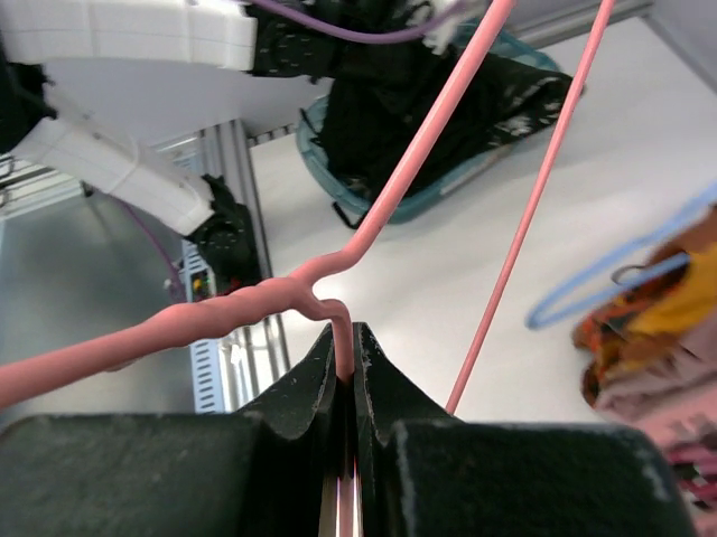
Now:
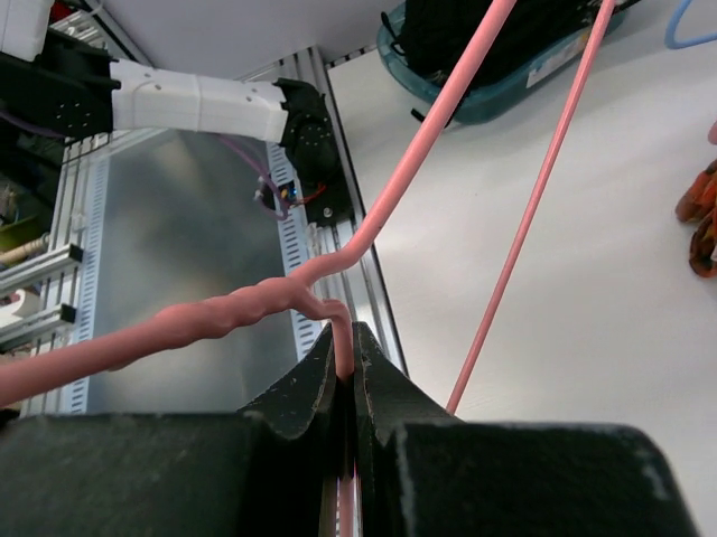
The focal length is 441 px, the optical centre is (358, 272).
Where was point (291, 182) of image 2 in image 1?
[205, 271]
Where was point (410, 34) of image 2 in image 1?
[332, 134]
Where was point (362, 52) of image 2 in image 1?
[286, 130]
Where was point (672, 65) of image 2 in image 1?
[571, 183]
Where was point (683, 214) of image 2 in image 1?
[577, 341]
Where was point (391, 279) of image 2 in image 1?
hidden
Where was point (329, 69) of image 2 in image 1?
[252, 147]
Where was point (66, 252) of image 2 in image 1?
out of view
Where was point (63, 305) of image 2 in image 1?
out of view
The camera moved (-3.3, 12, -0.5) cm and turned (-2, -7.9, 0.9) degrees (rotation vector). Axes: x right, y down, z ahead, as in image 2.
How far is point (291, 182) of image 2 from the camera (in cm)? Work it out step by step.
In image 1: (205, 271)
Lens distortion: small
Corrected for the turn = (205, 271) rotated by (2, 7.9, -0.9) degrees = (270, 258)
Parallax in y = 258 - 182 = 76 px
Pixels from centre = 258 - 272 = -14 px
Depth = (focal length × move down - pixels from centre × move ahead) / parallax = (441 × 12 - (-14) × (-0.5)) / 76 = (5292 - 7) / 76 = 5285 / 76 = 69.5 cm
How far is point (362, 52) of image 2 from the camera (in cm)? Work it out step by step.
In image 1: (286, 130)
Lens distortion: small
Corrected for the turn = (286, 130) rotated by (2, 7.9, -0.9) degrees = (345, 115)
Parallax in y = 115 - 52 = 63 px
Pixels from centre = 115 - 272 = -157 px
Depth = (focal length × move down - pixels from centre × move ahead) / parallax = (441 × 12 - (-157) × (-0.5)) / 63 = (5292 - 78.5) / 63 = 5213.5 / 63 = 82.8 cm
